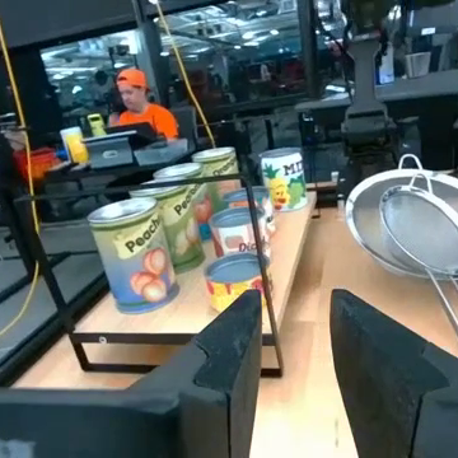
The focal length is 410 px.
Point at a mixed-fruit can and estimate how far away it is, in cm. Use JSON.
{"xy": [233, 271], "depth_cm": 38.5}
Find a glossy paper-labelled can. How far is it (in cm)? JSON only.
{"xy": [126, 223], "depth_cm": 37.8}
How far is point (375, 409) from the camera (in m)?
0.075
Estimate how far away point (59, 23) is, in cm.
262.6
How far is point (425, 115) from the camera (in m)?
1.060
